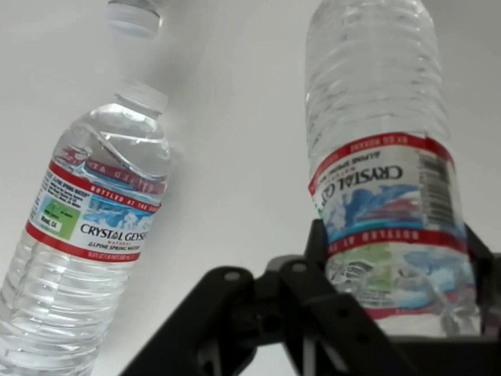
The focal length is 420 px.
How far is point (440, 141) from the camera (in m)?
0.162
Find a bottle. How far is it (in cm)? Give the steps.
Position in the image: (103, 185)
Opposite edges: (25, 225), (131, 268)
Apparent span = √((131 − 25)² + (268 − 225)²) = 114 px
Actual span ≈ 5.9 cm
Depth = focal length × actual span ÷ apparent span = 420 × 5.9 ÷ 114 = 21.7 cm
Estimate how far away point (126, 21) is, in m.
0.238
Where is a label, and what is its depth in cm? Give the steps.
Position in the image: (88, 221)
Opposite edges: (75, 256), (103, 187)
Apparent span = √((103 − 75)² + (256 − 187)²) = 74 px
Actual span ≈ 3.8 cm
Depth = focal length × actual span ÷ apparent span = 420 × 3.8 ÷ 74 = 21.6 cm
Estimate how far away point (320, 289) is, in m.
0.112
